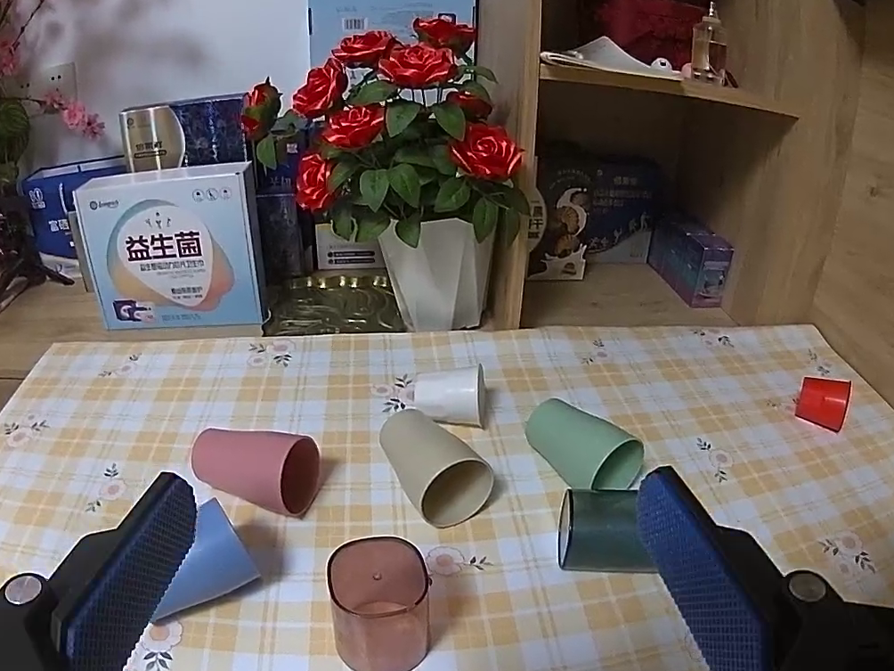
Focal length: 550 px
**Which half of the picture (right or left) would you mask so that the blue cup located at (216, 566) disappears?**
left

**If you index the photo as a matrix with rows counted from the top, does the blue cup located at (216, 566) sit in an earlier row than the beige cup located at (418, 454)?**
no

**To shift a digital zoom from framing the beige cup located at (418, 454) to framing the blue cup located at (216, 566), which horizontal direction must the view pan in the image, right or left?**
left

